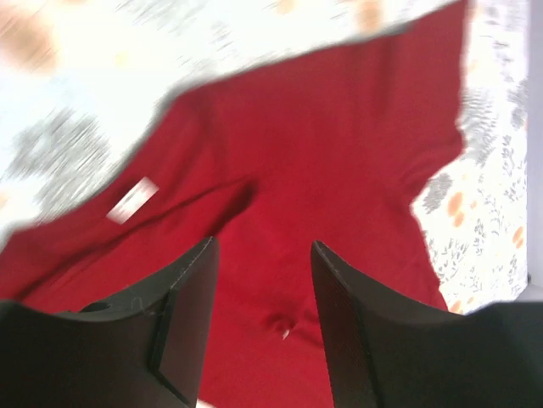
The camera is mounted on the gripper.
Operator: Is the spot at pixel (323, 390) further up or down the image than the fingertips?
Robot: down
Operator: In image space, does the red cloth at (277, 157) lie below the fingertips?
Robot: no
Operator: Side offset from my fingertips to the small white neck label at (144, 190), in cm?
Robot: left 8.8 centimetres
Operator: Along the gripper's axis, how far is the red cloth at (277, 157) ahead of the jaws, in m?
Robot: 0.137 metres
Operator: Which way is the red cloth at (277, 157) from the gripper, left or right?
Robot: right
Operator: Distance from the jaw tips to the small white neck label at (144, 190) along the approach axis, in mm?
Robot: 84 millimetres
